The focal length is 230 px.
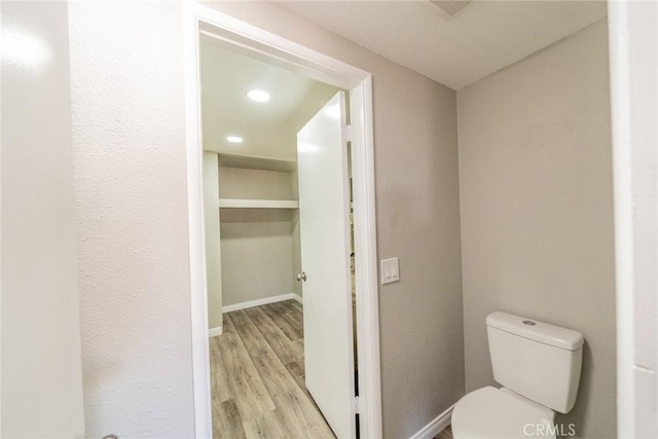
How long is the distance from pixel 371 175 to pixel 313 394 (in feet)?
5.34

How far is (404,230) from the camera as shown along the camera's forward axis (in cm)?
130

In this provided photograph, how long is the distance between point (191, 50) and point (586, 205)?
1.80 m

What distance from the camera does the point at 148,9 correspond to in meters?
0.70

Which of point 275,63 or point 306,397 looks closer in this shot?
point 275,63

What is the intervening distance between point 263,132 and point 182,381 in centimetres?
209

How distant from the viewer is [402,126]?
51.1 inches

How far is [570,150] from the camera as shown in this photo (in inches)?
44.7

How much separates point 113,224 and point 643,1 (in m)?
1.11

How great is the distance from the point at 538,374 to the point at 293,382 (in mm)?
1640

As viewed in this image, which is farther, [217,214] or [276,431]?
[217,214]

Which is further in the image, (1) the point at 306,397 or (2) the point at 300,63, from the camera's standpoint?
(1) the point at 306,397

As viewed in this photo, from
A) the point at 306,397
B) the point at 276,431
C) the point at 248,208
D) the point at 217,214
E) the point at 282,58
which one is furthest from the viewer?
the point at 248,208

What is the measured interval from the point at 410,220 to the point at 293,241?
3028 mm

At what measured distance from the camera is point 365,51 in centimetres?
116

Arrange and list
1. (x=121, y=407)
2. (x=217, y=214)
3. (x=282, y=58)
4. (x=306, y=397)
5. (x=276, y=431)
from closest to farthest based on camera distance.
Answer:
(x=121, y=407)
(x=282, y=58)
(x=276, y=431)
(x=306, y=397)
(x=217, y=214)

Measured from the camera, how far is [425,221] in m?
1.39

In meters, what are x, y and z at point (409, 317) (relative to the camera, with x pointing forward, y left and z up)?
(1.31, -0.47, -0.56)

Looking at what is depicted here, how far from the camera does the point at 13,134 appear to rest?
13.4 inches

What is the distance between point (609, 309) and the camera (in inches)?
40.9

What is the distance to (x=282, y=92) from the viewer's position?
156 centimetres

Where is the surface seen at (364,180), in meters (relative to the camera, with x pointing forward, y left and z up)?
(1.15, -0.18, 0.20)

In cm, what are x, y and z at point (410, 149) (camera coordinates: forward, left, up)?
(133, -48, 41)
